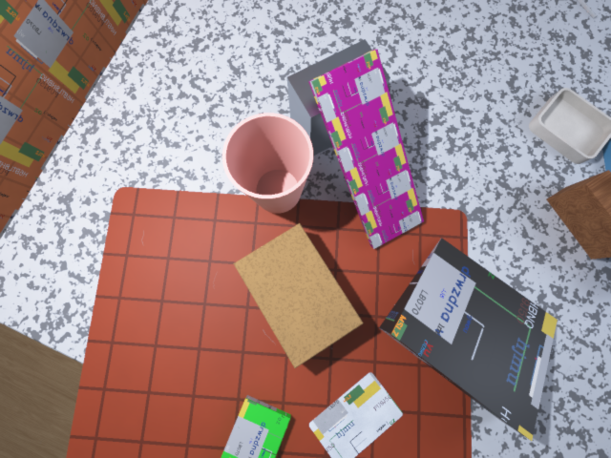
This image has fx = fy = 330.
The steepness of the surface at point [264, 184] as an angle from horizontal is 0°.
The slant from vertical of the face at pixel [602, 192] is 90°.
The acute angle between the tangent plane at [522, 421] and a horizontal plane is 23°.
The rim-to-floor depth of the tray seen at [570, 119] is 0.6 inches.
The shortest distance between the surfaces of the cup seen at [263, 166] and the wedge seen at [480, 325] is 6.1 inches.
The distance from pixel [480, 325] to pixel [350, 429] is 6.8 inches.
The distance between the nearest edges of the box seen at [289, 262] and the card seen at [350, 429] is 2.1 inches.
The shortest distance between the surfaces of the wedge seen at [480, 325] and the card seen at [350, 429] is 1.7 inches.
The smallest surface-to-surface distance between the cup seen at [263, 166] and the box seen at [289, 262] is 0.9 inches.
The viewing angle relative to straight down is 10°.
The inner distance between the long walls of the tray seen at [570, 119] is 2.2 inches.
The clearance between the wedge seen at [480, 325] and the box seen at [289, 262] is 1.0 inches.
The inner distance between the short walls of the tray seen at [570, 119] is 2.9 inches.
